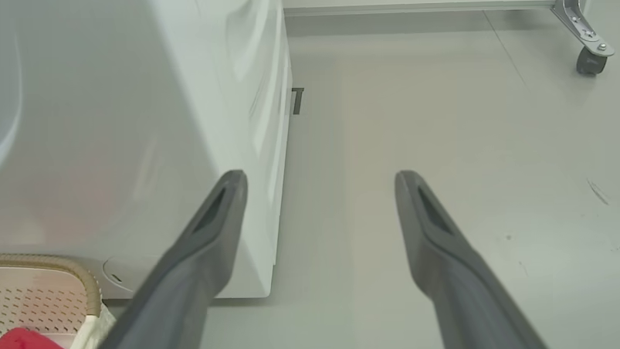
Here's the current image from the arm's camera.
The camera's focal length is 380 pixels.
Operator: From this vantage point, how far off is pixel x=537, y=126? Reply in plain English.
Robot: In camera coordinates, pixel x=537, y=126 has a depth of 23.2 inches.
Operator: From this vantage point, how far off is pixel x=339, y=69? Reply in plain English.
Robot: In camera coordinates, pixel x=339, y=69 has a depth of 28.4 inches.
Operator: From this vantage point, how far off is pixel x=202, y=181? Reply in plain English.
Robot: In camera coordinates, pixel x=202, y=181 has a depth of 10.4 inches.
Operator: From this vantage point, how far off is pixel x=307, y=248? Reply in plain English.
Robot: In camera coordinates, pixel x=307, y=248 has a depth of 18.7 inches.
